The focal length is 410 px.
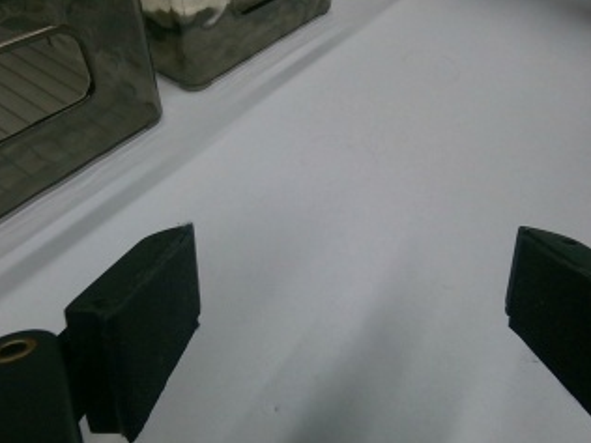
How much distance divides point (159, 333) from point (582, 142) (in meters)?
0.263

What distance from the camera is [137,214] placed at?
0.181 meters

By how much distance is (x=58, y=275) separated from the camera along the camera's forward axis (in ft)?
0.525

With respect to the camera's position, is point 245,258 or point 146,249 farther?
point 245,258

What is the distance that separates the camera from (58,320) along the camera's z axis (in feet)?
0.488

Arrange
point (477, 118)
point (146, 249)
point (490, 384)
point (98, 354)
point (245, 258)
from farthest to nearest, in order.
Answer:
point (477, 118)
point (245, 258)
point (490, 384)
point (146, 249)
point (98, 354)

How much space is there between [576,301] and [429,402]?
3.25 inches

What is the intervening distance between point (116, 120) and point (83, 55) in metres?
0.035

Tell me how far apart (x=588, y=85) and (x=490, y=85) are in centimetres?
7.8

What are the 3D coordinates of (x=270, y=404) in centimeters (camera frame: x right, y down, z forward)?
(-0.8, 6.1, 13.5)

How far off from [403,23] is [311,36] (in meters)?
0.080

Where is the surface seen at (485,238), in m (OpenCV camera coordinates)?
(0.089, 0.008, 0.185)

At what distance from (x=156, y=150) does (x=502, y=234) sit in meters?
0.173

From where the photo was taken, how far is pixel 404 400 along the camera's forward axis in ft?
0.453

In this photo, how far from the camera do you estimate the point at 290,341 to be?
0.489 feet

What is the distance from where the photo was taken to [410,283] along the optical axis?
0.549ft

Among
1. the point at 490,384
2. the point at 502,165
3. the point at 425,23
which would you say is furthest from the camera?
the point at 425,23

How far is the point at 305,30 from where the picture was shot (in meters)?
0.289

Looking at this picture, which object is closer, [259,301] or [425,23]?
[259,301]

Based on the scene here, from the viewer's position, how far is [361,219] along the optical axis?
0.187 metres

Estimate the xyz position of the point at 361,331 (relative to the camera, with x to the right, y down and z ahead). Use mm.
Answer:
(25, 42, 153)

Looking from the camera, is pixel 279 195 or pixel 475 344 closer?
pixel 475 344

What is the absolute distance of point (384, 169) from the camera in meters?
0.208
